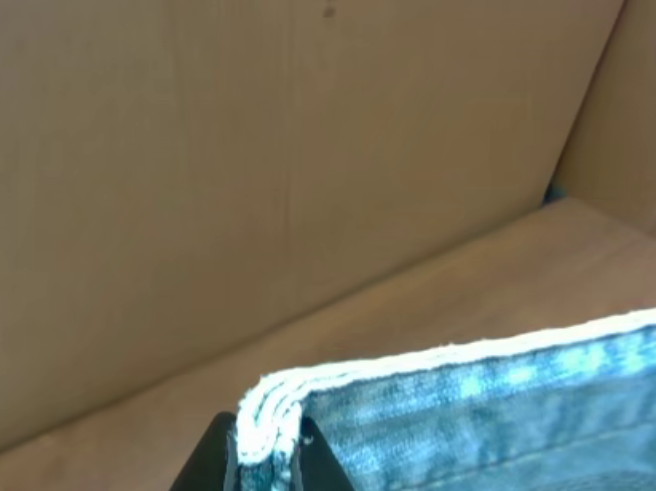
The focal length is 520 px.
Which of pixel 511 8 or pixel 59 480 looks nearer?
pixel 59 480

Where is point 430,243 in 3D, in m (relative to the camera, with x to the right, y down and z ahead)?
(0.188, -0.004, 1.009)

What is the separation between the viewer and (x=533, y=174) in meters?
1.075

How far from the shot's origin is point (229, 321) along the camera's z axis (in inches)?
31.79

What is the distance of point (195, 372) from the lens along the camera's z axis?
0.821m

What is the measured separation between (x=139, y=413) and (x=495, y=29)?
2.486 ft

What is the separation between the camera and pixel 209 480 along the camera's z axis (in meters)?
0.065

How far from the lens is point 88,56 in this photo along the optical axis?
0.444 meters

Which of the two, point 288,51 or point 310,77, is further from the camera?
point 310,77

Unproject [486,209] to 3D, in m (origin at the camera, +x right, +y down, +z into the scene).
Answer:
(0.302, -0.069, 1.054)

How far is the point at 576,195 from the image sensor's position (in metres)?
1.178

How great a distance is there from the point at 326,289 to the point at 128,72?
0.529 metres

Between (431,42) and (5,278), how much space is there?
0.593 m

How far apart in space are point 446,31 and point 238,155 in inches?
12.53

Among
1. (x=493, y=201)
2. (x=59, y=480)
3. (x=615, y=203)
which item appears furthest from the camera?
(x=615, y=203)

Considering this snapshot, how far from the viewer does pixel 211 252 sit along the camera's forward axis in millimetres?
689

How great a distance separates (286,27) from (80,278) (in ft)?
1.215

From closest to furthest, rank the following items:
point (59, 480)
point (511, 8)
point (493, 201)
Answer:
point (59, 480) < point (511, 8) < point (493, 201)

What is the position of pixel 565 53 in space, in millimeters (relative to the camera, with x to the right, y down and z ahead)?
(377, -308, 885)

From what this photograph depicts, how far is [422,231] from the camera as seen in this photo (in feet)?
3.180

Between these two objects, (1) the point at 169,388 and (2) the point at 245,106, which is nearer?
(2) the point at 245,106

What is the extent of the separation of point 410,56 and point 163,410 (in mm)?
614

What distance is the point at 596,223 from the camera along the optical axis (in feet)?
3.697
